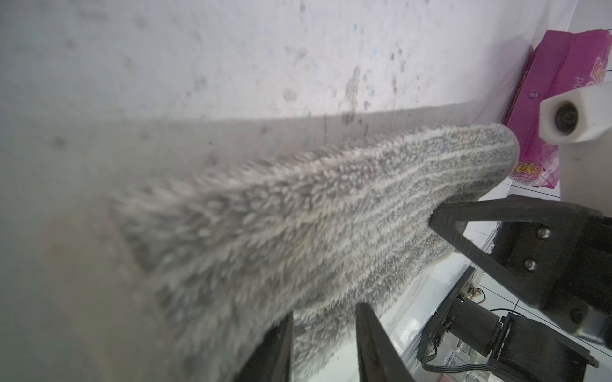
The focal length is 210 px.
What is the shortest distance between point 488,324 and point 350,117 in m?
0.418

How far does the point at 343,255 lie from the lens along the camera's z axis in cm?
9.6

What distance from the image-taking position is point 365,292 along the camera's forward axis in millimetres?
124

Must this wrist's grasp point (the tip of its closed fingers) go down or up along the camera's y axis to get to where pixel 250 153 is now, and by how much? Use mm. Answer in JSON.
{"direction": "up", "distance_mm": 60}

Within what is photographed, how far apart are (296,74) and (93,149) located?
0.163 feet

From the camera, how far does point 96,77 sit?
0.126 feet

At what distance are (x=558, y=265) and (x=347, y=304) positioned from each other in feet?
0.421

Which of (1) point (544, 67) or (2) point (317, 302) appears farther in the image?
(1) point (544, 67)

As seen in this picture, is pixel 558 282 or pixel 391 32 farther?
pixel 558 282

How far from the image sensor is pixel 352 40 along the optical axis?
0.236ft

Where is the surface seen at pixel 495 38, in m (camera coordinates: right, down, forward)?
(0.130, -0.102, 0.153)

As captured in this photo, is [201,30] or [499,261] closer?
[201,30]

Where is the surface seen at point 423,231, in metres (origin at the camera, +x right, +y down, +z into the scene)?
(0.079, 0.028, 0.154)

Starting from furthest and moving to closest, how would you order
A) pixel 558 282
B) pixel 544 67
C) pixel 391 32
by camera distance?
1. pixel 544 67
2. pixel 558 282
3. pixel 391 32

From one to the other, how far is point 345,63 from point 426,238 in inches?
5.34

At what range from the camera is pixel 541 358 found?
28.3 centimetres

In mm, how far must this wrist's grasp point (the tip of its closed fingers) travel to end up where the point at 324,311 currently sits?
7

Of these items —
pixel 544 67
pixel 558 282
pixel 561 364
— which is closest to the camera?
pixel 558 282

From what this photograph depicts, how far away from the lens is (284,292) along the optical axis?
0.252 feet

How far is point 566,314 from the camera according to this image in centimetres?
12.6

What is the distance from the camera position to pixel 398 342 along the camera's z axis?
9.75 inches

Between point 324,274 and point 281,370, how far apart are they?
0.034 m

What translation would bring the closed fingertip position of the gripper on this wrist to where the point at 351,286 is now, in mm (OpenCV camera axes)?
(20, -5, 15)

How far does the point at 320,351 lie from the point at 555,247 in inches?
5.89

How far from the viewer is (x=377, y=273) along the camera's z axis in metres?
0.127

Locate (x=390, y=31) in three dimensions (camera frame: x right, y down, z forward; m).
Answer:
(0.030, -0.058, 0.083)

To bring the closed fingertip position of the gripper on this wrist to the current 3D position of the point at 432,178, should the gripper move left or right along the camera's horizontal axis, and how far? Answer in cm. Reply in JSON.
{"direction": "right", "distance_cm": 7.0}
